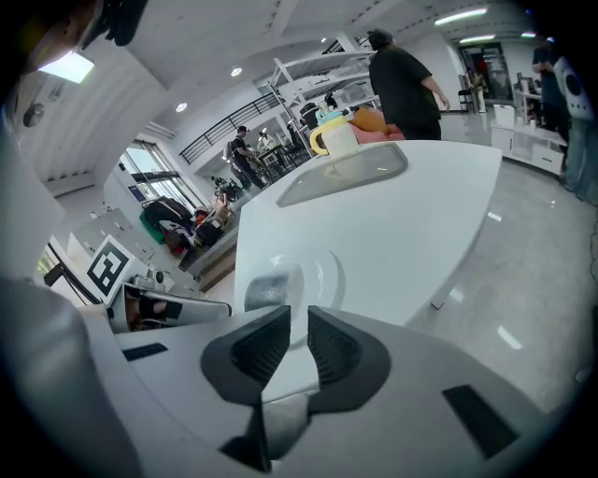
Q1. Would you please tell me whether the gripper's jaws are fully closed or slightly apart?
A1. The gripper's jaws are slightly apart, with a gap visible between them.

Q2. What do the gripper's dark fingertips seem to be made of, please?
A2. They seem to be made of black rubber or a similar flexible plastic.

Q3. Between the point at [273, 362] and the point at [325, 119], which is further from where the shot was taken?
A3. The point at [325, 119].

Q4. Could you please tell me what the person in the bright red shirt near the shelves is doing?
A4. The person near the shelves is actually wearing a black shirt, and they appear to be standing or walking beyond the table.

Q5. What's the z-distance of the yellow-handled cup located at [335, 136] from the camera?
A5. 427 millimetres.

